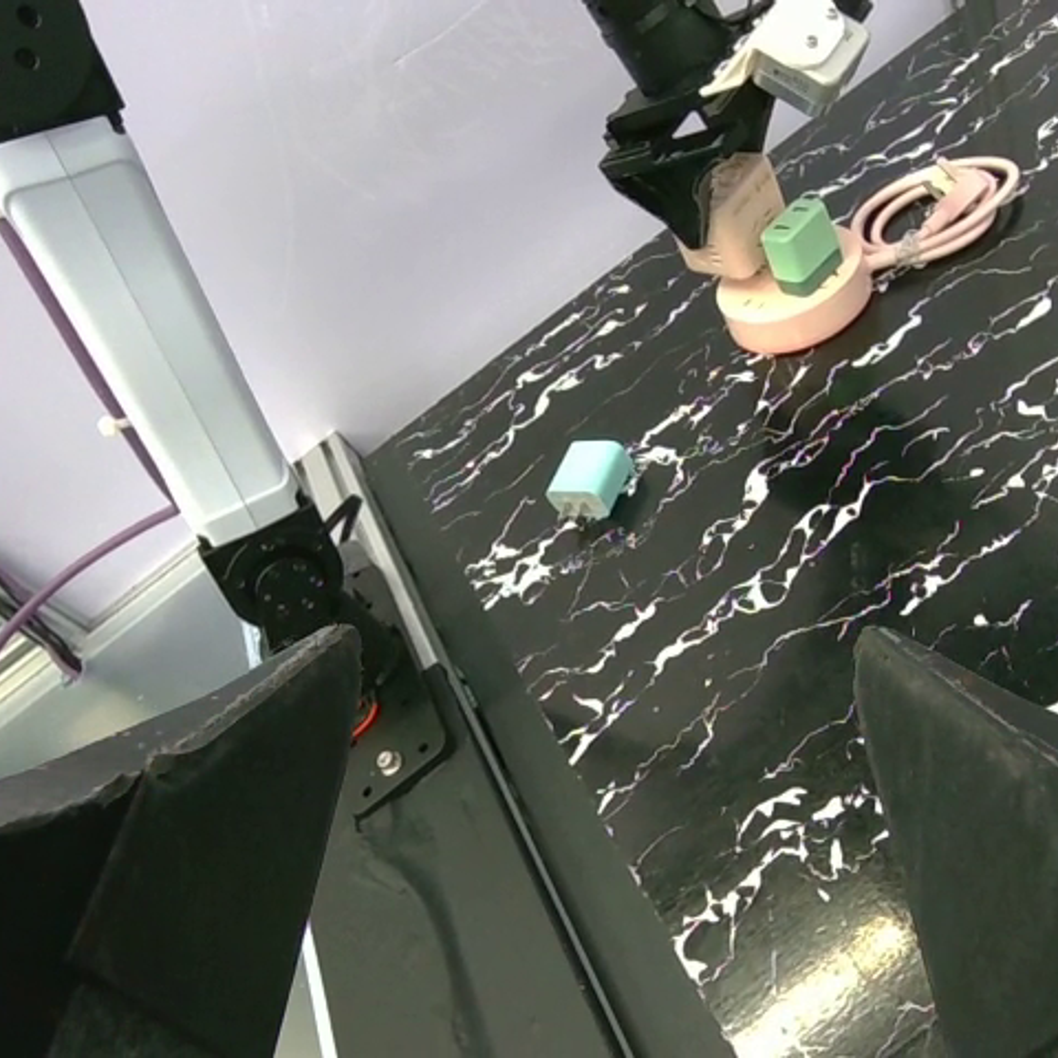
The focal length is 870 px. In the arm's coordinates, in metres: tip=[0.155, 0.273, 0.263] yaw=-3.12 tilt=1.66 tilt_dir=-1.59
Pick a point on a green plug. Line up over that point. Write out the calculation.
Green plug: pixel (799, 241)
Going straight down, the gripper lands at: (918, 1035)
Gap right in the picture ≈ 0.052 m (measured parallel to the ground, though from here the point appears left of the landing spot)
Gap up in the picture ≈ 0.407 m
Picture right, in the arm's axes = (cos(yaw), sin(yaw)) = (cos(-3.12), sin(-3.12)) = (-1.000, -0.022)
Picture up, in the arm's axes = (-sin(yaw), cos(yaw)) = (0.022, -1.000)
Move = gap right × picture right + gap up × picture up = 0.052 × (-1.000, -0.022) + 0.407 × (0.022, -1.000) = (-0.043, -0.408) m
Target = tip + move = (0.155, 0.273) + (-0.043, -0.408) = (0.112, -0.135) m
Length of the move = √((-0.043)² + (-0.408)²) = 0.410 m
Already lined up (within 0.02 m)? 0.410 ≥ 0.02, so no
